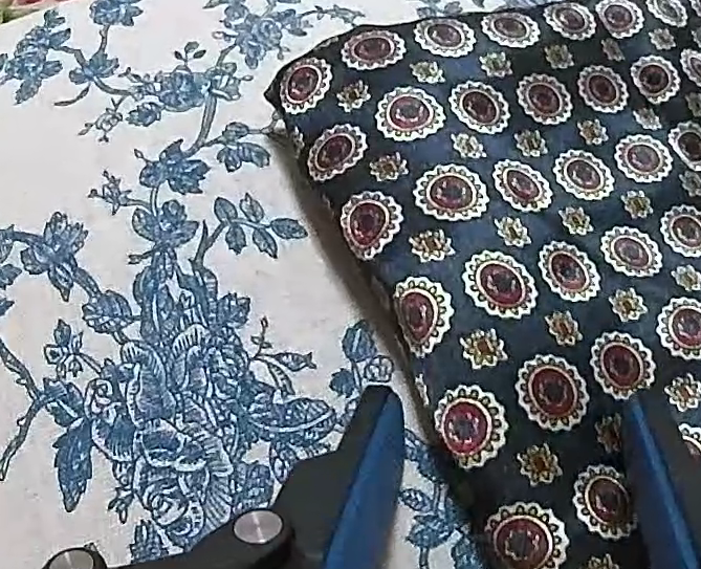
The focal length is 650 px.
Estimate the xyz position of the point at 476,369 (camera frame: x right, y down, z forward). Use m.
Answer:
(0.024, 0.017, 0.126)

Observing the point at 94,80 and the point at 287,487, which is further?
the point at 94,80

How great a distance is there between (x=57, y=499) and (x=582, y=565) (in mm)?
106

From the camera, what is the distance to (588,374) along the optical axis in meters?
0.124

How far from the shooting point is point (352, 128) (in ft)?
0.513

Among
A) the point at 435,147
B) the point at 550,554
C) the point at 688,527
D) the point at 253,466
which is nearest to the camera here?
the point at 688,527

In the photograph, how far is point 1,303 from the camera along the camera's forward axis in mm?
150

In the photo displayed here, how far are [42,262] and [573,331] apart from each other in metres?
0.132

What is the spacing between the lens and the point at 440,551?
0.116 meters

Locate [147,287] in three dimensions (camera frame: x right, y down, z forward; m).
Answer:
(-0.050, 0.001, 0.153)

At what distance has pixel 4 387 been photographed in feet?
0.450

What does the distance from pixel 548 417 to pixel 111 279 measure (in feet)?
0.351

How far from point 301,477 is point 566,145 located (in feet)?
0.362

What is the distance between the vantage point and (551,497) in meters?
0.112

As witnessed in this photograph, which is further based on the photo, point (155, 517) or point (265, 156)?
point (265, 156)

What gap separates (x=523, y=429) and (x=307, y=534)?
53 mm

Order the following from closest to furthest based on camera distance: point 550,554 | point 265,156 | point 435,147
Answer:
point 550,554
point 435,147
point 265,156

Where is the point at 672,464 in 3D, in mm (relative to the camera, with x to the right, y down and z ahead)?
(47, 28, 86)

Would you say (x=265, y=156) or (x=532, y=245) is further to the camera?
(x=265, y=156)

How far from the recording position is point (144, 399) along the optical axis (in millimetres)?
136

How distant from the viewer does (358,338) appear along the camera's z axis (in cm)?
14.4

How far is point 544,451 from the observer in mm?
116

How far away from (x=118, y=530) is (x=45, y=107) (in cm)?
13.8
